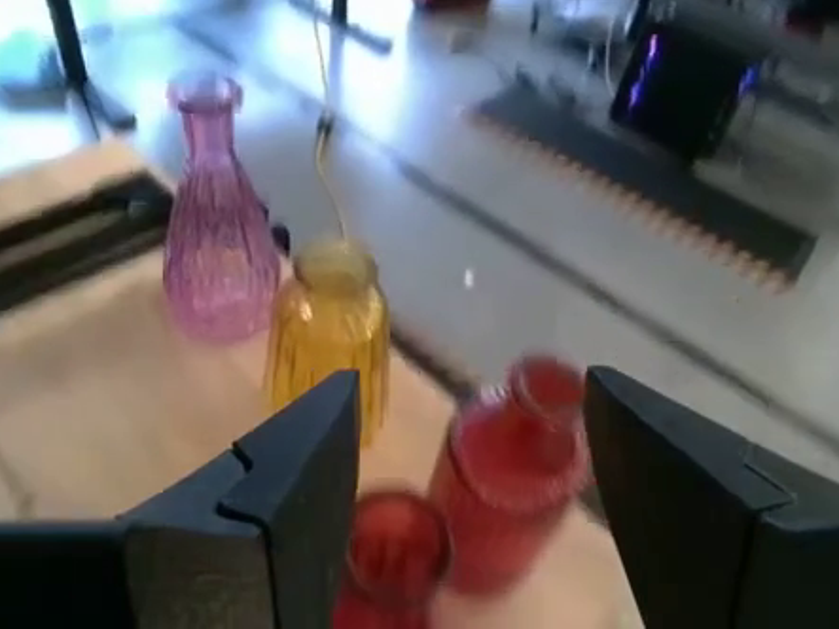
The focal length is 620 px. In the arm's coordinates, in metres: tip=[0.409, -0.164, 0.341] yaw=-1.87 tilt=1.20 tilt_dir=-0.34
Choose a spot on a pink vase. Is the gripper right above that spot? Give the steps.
Pink vase: pixel (218, 215)
Spot straight below the gripper: below the picture
Gap right in the picture ≈ -0.106 m
Gap up in the picture ≈ 0.200 m
Picture right, in the arm's axes = (cos(yaw), sin(yaw)) = (cos(-1.87), sin(-1.87)) = (-0.295, -0.956)
Picture up, in the arm's axes = (-sin(yaw), cos(yaw)) = (0.956, -0.295)
Move = gap right × picture right + gap up × picture up = -0.106 × (-0.295, -0.956) + 0.200 × (0.956, -0.295) = (0.222, 0.042) m
Target = tip + move = (0.409, -0.164) + (0.222, 0.042) = (0.631, -0.122) m
Distance to move = √(0.222² + 0.042²) = 0.226 m
Lined up (within 0.02 m)? 0.226 ≥ 0.02, so no
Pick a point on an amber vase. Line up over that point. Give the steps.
Amber vase: pixel (332, 328)
Spot straight below the gripper: below the picture
Gap right in the picture ≈ -0.037 m
Gap up in the picture ≈ 0.118 m
Picture right, in the arm's axes = (cos(yaw), sin(yaw)) = (cos(-1.87), sin(-1.87)) = (-0.295, -0.956)
Picture up, in the arm's axes = (-sin(yaw), cos(yaw)) = (0.956, -0.295)
Move = gap right × picture right + gap up × picture up = -0.037 × (-0.295, -0.956) + 0.118 × (0.956, -0.295) = (0.124, 0.001) m
Target = tip + move = (0.409, -0.164) + (0.124, 0.001) = (0.533, -0.163) m
Distance to move = √(0.124² + 0.001²) = 0.124 m
Lined up to begin with (within 0.02 m)? 0.124 ≥ 0.02, so no
